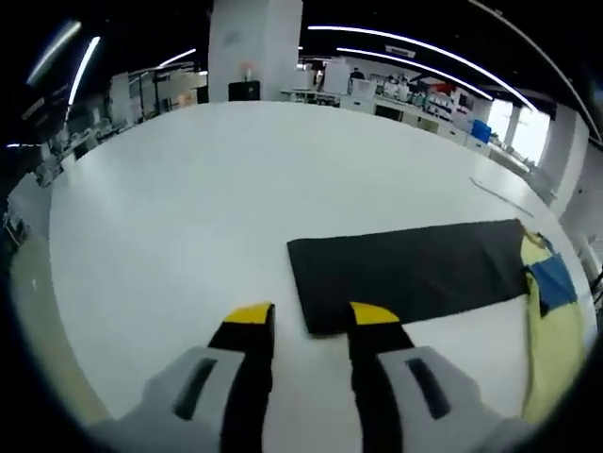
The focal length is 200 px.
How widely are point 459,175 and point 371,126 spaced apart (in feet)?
1.22

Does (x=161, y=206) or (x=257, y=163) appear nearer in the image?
(x=161, y=206)

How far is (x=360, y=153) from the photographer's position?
0.40 metres

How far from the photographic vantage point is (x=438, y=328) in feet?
0.40

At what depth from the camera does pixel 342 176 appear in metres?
0.31

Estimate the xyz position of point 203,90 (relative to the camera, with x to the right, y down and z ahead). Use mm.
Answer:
(-1762, -2216, 2423)

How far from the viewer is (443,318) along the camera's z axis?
13.0 cm

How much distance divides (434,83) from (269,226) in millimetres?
6443

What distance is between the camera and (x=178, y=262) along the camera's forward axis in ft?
0.53

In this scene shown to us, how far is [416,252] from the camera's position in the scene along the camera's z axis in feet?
0.61

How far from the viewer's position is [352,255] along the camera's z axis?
0.18 metres

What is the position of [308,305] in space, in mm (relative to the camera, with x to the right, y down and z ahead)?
(0, 62, 141)

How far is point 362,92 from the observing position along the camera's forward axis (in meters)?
1.84

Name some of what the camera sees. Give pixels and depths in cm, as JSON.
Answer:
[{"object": "dark sleeve", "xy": [410, 276], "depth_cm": 16.3}, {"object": "white table", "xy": [189, 208], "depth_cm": 23.1}]

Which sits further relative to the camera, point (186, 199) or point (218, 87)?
point (218, 87)

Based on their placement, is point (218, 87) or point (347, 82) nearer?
point (347, 82)

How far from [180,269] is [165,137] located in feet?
2.07

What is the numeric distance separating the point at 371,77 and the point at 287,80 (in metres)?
3.88
